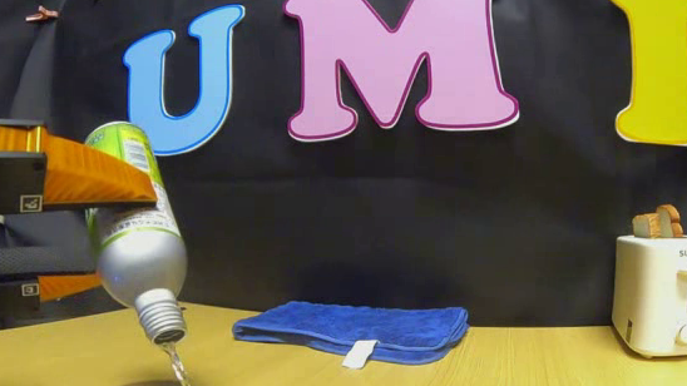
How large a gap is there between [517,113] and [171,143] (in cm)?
68.1

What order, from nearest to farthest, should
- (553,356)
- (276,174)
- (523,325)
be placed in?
(553,356) → (523,325) → (276,174)

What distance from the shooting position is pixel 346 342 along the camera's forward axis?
0.527 metres

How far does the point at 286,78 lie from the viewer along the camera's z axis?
0.703 meters

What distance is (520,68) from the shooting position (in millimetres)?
530

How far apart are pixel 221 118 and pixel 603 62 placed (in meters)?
0.678

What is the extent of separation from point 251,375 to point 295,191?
0.376 meters

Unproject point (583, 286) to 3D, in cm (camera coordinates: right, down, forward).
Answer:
(36.8, 15.7, 52.4)

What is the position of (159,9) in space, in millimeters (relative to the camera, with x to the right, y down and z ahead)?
(-469, -527, 834)

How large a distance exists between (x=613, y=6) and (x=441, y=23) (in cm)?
27.7

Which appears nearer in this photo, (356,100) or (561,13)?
(561,13)

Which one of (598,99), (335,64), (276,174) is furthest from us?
(276,174)

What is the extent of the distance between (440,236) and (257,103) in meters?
0.431

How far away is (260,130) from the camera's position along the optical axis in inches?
28.90

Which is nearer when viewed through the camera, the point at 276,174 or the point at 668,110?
the point at 668,110

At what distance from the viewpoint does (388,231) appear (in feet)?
2.145

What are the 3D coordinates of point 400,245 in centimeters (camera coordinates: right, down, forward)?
(9.3, 9.6, 64.7)

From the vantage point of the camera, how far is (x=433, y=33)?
0.583 m

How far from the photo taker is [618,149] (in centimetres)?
47.7

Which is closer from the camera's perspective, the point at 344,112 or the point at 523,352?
the point at 523,352

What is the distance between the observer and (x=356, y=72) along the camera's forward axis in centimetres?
64.4

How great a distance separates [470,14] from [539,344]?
57.3 centimetres

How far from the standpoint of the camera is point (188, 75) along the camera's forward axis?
2.593 ft
